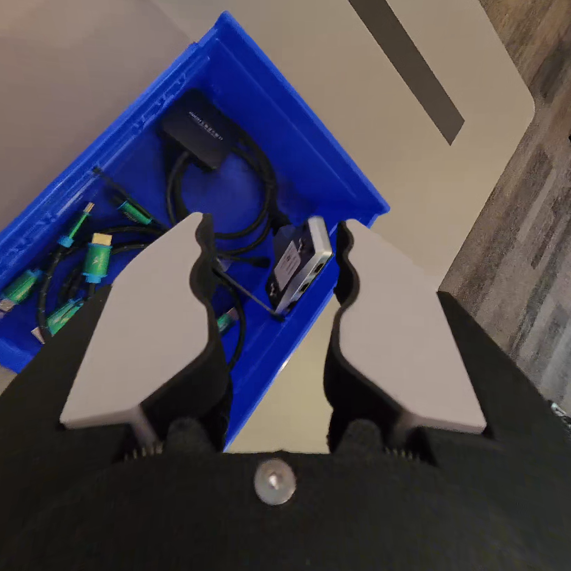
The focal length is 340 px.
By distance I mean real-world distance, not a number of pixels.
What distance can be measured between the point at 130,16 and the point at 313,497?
37.9 centimetres

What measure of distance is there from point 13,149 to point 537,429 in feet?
1.17

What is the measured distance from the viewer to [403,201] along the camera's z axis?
45.9cm

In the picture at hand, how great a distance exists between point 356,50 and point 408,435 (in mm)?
449

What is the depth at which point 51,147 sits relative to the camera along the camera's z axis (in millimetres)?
271

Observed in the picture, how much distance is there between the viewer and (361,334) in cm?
8.0

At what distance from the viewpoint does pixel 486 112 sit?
0.50 m

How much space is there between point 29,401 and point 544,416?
94 mm

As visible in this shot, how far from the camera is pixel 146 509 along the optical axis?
0.05 meters

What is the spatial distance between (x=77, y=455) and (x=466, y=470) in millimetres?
63

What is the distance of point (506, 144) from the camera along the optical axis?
0.53 metres

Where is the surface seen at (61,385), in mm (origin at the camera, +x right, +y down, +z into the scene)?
(-43, 18, 67)

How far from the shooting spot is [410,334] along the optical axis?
0.265ft

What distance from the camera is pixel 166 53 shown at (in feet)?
0.96

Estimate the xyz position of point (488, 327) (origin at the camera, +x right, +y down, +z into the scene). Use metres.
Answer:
(0.994, 0.179, 1.751)

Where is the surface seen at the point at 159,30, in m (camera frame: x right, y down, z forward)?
(-0.117, -0.240, 0.287)

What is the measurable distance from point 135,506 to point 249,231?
300mm

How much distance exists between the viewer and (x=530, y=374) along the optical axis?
200.2 cm
